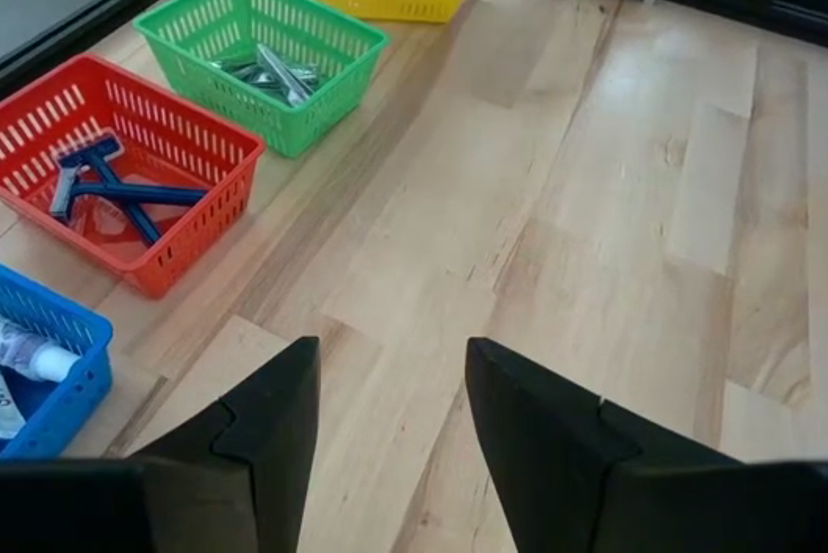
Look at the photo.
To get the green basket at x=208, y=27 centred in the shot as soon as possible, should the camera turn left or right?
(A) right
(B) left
(B) left
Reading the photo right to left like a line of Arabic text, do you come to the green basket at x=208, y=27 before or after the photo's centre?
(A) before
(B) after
(B) after
